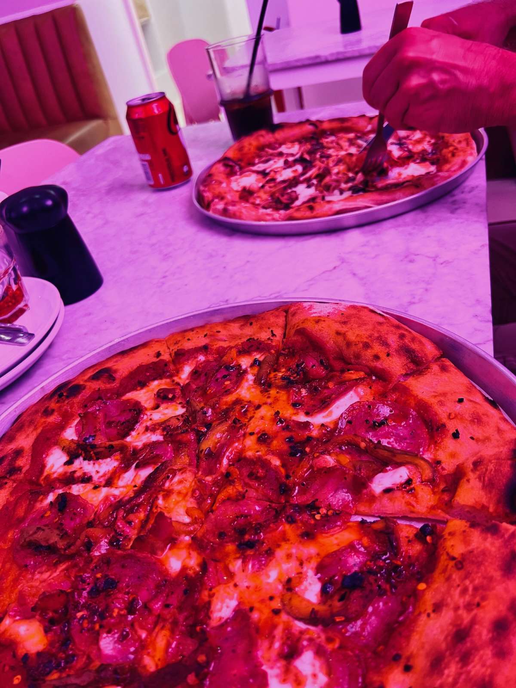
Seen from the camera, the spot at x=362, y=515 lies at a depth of 622 mm.
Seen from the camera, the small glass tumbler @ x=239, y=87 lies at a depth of 1097 mm.
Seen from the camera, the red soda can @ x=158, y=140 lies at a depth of 997 mm.
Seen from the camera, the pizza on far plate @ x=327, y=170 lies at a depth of 989 mm.
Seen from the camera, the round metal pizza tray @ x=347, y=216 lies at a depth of 864 mm.
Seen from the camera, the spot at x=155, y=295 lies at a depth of 857 mm.
